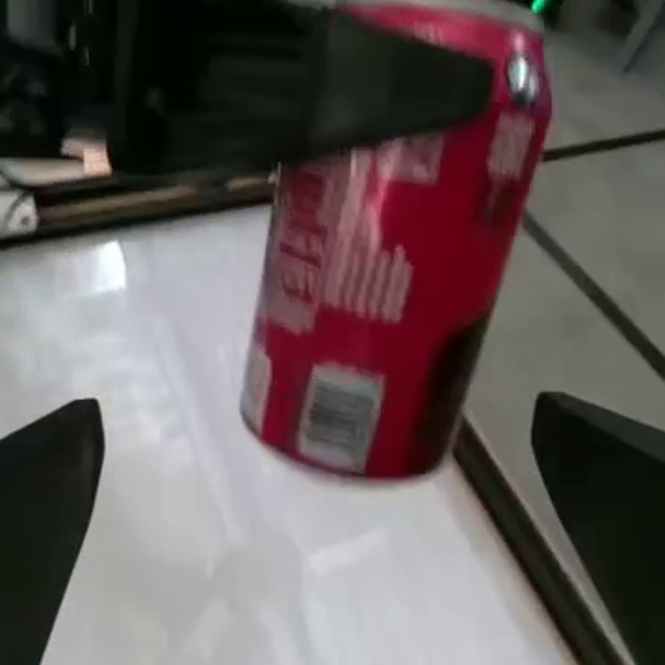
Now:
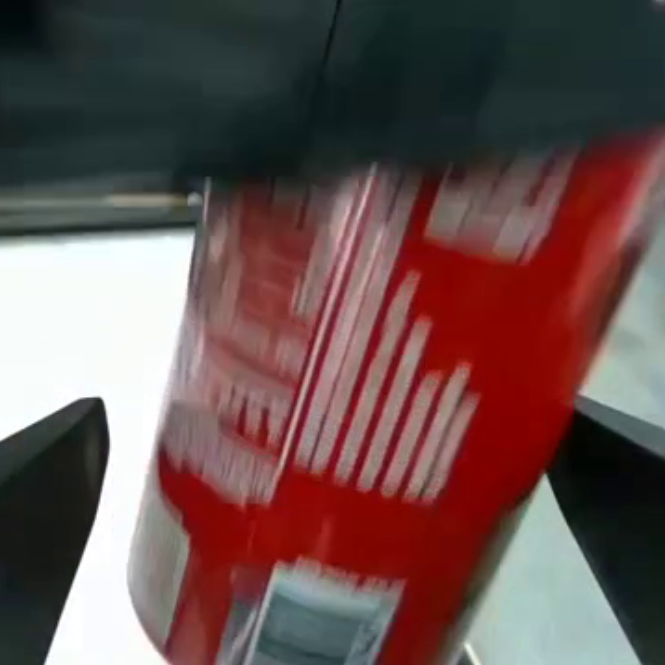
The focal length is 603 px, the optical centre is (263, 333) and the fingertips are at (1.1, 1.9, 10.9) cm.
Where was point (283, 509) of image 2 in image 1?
[318, 332]
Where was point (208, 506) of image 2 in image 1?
[280, 338]
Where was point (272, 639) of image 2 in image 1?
[315, 412]
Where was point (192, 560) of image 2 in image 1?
[272, 372]
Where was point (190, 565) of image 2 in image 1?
[271, 375]
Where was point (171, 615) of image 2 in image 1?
[263, 407]
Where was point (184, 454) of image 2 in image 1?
[269, 314]
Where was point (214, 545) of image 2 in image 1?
[282, 360]
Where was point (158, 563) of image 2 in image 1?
[256, 381]
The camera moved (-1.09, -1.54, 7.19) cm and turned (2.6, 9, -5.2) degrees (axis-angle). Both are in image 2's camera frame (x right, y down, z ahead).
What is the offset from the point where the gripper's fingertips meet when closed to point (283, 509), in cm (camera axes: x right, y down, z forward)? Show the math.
Match in image 1: (318, 332)
Lens distortion: small
Without the rotation = (318, 332) rotated by (-2.6, -9, 5.2) degrees = (222, 360)
Parallax in y = 360 - 509 = -149 px
Pixels from centre = 360 - 333 = 27 px
Depth = (focal length * move down - pixels from centre * move ahead) / parallax = (603 * (-1.54) - 27 * 7.19) / (-149) = (-928.62 - 194.13) / (-149) = -1122.75 / (-149) = 7.5 cm
Right of the camera = (x - centre x) * depth / focal length = (283 - 263) * 7.5 / 603 = 0.2 cm
Down from the camera = (y - centre y) * depth / focal length = (509 - 333) * 7.5 / 603 = 2.2 cm
From the fingertips = (right, down, depth) - fingertips = (0.2, 2.2, 7.5) - (1.1, 1.9, 10.9) = (-0.9, 0.3, -3.4) cm
If I closed now, would that point be between the fingertips? maybe
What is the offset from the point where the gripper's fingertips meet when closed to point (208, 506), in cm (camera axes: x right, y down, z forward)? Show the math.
Match in image 1: (280, 338)
Lens distortion: small
Without the rotation = (280, 338) rotated by (-2.6, -9, 5.2) degrees = (183, 363)
Parallax in y = 363 - 506 = -143 px
Pixels from centre = 363 - 333 = 30 px
Depth = (focal length * move down - pixels from centre * move ahead) / parallax = (603 * (-1.54) - 30 * 7.19) / (-143) = (-928.62 - 215.7) / (-143) = -1144.32 / (-143) = 8.0 cm
Right of the camera = (x - centre x) * depth / focal length = (208 - 263) * 8.0 / 603 = -0.7 cm
Down from the camera = (y - centre y) * depth / focal length = (506 - 333) * 8.0 / 603 = 2.3 cm
From the fingertips = (right, down, depth) - fingertips = (-0.7, 2.3, 8.0) - (1.1, 1.9, 10.9) = (-1.8, 0.4, -2.9) cm
If I closed now, would that point be between the fingertips? maybe
